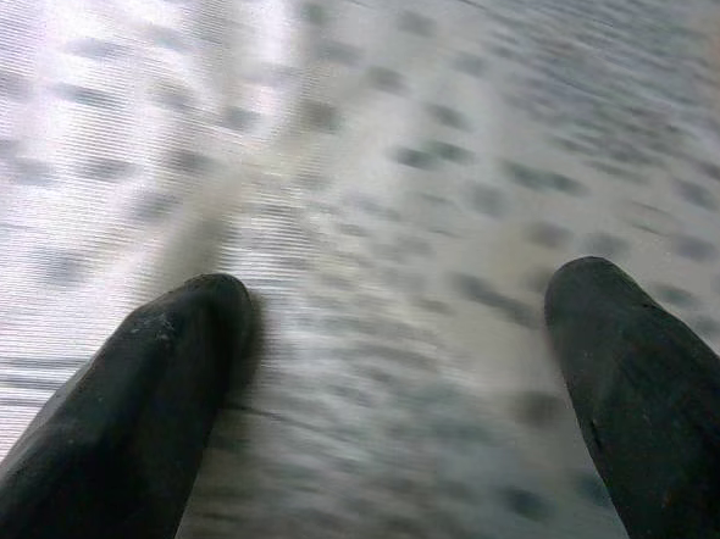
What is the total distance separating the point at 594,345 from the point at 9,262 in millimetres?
109

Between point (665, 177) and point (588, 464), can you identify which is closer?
point (588, 464)

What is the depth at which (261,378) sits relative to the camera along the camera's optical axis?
95 millimetres

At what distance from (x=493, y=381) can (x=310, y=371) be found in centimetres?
3.6

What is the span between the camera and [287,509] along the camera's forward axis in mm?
84

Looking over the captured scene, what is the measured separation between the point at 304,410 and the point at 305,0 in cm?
10.5

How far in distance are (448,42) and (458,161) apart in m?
0.037

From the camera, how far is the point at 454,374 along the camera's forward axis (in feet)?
0.317

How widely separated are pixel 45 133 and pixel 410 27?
92 millimetres

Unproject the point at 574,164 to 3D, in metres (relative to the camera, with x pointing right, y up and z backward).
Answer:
(0.053, 0.026, -0.123)

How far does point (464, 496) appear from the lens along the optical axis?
0.088 metres

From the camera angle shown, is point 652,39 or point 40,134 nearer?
point 40,134

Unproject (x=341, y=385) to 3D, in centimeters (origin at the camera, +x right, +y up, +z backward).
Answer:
(-0.4, -2.2, -9.5)

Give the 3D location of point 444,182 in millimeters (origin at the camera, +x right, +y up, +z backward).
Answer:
(20, 20, -116)

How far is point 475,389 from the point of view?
0.096m

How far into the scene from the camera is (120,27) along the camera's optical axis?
12.1 cm

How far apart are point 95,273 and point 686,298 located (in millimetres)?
128

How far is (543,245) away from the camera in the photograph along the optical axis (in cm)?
11.3

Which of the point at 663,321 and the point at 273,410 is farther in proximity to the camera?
the point at 273,410

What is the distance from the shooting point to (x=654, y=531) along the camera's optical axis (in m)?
0.066

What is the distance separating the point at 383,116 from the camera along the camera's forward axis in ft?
0.399

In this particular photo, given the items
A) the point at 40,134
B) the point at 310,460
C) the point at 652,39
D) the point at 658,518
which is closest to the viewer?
the point at 658,518

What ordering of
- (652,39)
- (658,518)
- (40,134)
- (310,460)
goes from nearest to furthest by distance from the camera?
(658,518) < (310,460) < (40,134) < (652,39)
